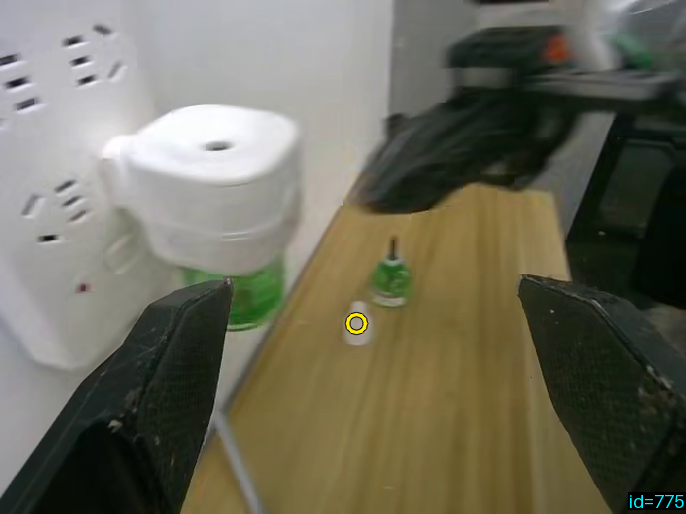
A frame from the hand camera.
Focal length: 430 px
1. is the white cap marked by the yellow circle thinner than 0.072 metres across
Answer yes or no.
Yes.
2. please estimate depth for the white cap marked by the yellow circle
Around 0.426 metres.
